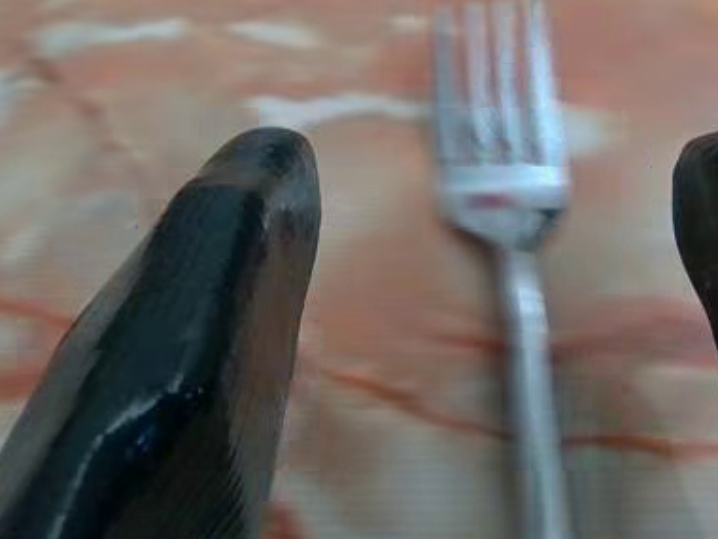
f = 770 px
The distance from the fork at column 505, row 169 to point column 189, row 258 is 9 cm.
From the viewpoint of this photo, point column 495, row 67 is 16 cm away.
Taking depth into account, point column 582, row 224 and point column 269, row 475 are 8 cm apart.
The Euclidean distance from point column 401, row 278 to point column 316, row 101 measures 5 cm.
The fork at column 505, row 169 is at a depth of 14 cm.
Relative to the camera, point column 522, row 23 sits at a depth of 17 cm.
The camera depth at point column 189, row 258 is 7 cm.
Of the two, point column 316, row 101 and point column 401, row 278, the farther is point column 316, row 101.
